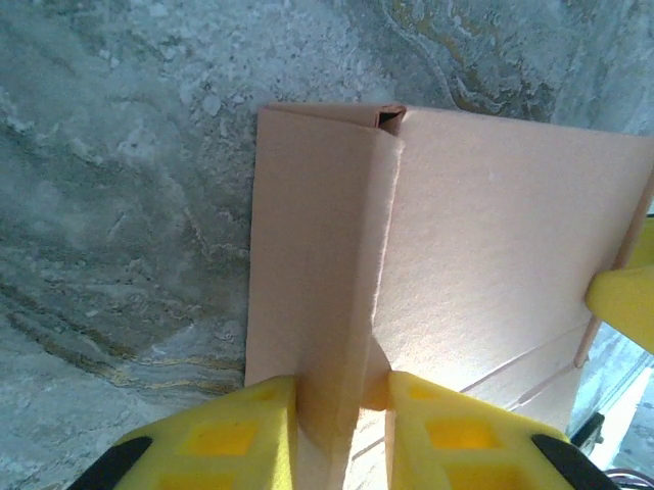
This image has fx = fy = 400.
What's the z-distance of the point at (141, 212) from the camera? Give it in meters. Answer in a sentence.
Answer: The point at (141, 212) has a depth from the camera of 0.084m.
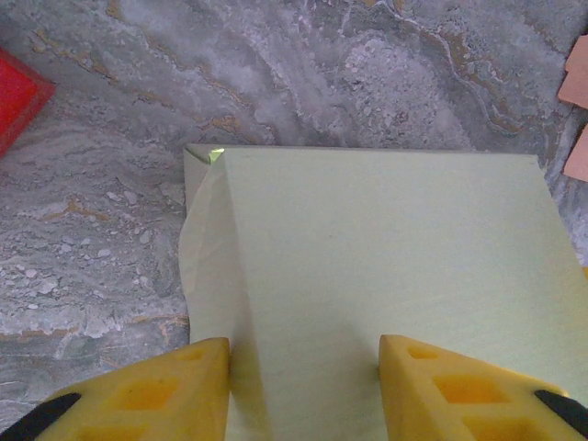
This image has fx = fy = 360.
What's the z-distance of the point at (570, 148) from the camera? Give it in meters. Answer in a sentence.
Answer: The point at (570, 148) has a depth from the camera of 0.236m.
